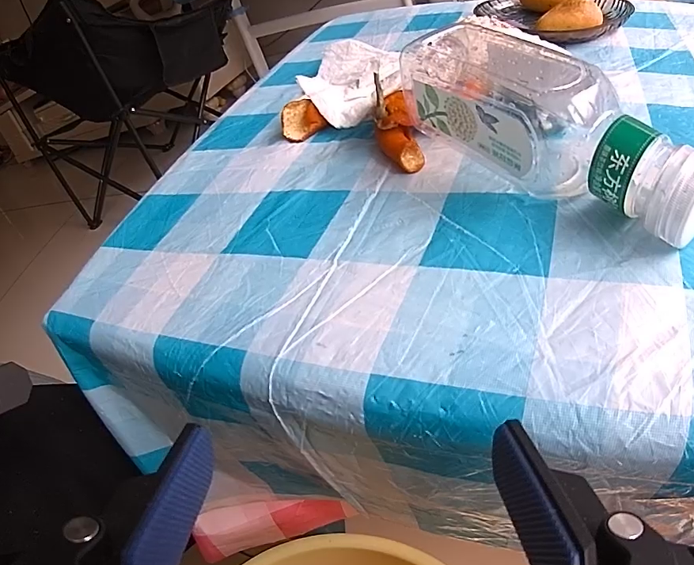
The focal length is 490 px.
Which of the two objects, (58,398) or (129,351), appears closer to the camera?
(129,351)

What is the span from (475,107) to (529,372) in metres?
0.121

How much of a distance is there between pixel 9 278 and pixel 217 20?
1.130 metres

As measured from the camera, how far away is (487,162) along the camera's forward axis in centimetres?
22.2

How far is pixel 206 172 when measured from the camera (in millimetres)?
333

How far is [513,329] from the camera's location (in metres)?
0.166

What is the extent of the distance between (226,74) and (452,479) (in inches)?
66.71

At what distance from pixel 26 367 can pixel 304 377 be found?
3.941 ft

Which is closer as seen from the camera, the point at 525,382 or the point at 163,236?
the point at 525,382

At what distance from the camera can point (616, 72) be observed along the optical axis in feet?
0.961

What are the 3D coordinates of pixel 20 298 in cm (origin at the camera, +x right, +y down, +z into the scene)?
(-104.4, 3.6, 130.2)

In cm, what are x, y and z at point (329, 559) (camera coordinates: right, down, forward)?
(-1.3, 19.4, 30.3)

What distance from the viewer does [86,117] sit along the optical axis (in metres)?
1.082

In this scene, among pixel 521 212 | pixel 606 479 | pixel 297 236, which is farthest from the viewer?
pixel 297 236

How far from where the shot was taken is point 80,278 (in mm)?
281

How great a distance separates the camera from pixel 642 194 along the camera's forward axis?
0.160 meters

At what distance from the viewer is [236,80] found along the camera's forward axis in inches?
64.35

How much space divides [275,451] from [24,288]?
4.897 ft

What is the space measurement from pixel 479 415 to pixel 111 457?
279 mm

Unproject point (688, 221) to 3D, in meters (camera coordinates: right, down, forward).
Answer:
(0.127, -0.025, 0.148)

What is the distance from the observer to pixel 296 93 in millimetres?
399

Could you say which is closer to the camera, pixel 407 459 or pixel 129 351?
pixel 407 459

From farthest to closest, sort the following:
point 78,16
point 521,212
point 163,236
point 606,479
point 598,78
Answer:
point 78,16 → point 163,236 → point 521,212 → point 598,78 → point 606,479
